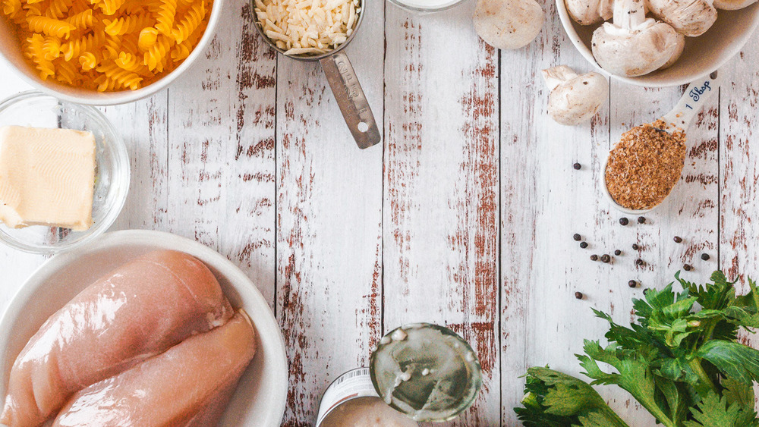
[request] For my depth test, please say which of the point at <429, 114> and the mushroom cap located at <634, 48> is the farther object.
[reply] point at <429, 114>
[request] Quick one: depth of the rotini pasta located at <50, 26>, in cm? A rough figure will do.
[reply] 45
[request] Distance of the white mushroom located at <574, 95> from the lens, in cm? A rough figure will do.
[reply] 50
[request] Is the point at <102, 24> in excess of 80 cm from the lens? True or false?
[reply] false
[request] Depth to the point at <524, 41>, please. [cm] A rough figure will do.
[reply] 52
